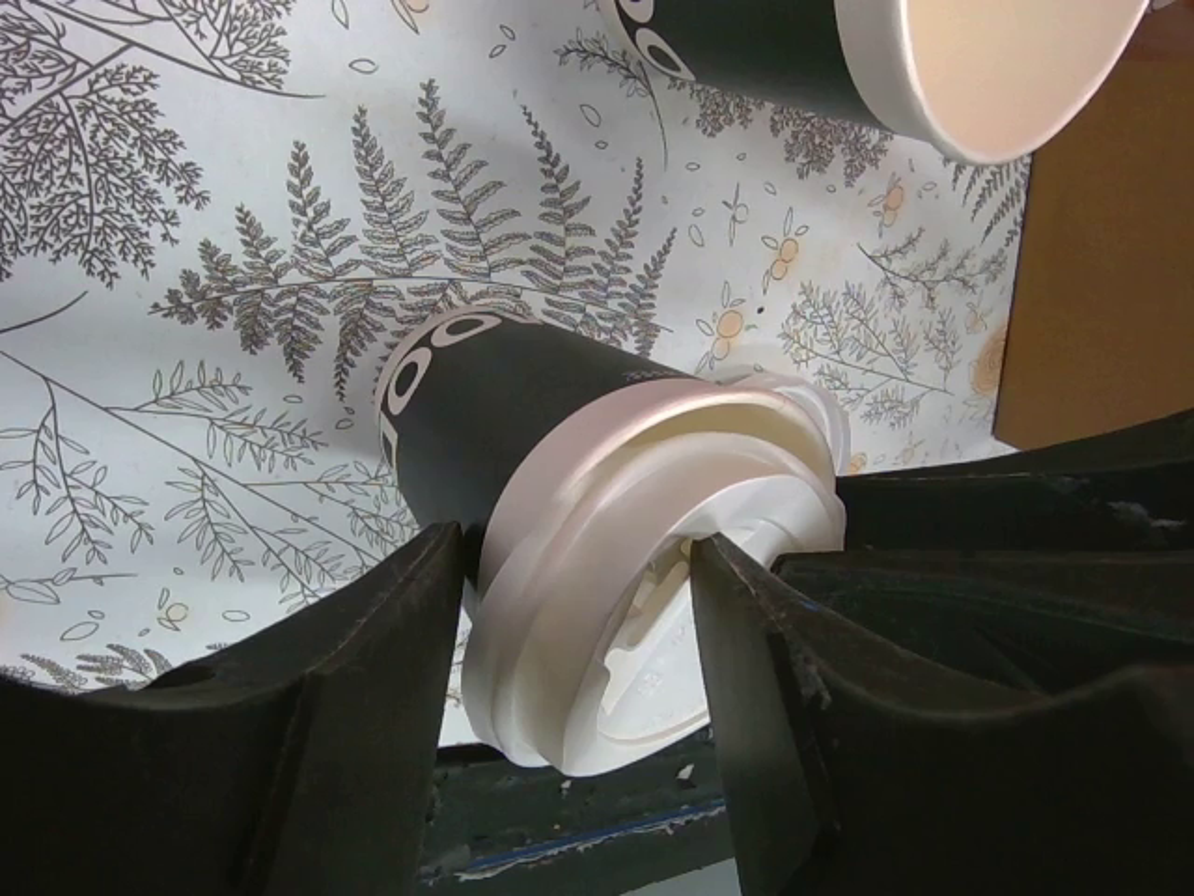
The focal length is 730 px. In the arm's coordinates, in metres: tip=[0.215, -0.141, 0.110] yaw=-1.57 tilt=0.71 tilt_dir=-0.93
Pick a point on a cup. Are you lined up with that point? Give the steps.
Cup: at (980, 79)
Where the gripper would land if it went straight down: (575, 543)
Error right in the picture: about 0.080 m
Error up in the picture: about 0.084 m
Picture right, in the arm's axes = (cos(yaw), sin(yaw)) = (cos(-1.57), sin(-1.57)) = (0.001, -1.000)
Picture up, in the arm's axes = (-sin(yaw), cos(yaw)) = (1.000, 0.001)
Move = error right * picture right + error up * picture up = 0.080 * (0.001, -1.000) + 0.084 * (1.000, 0.001) = (0.084, -0.080) m
Target = tip + move = (0.215, -0.141) + (0.084, -0.080) = (0.299, -0.221) m
Length of the move = sqrt(0.084^2 + (-0.080)^2) = 0.116 m
Lined up (within 0.02 m)? 0.116 >= 0.02, so no
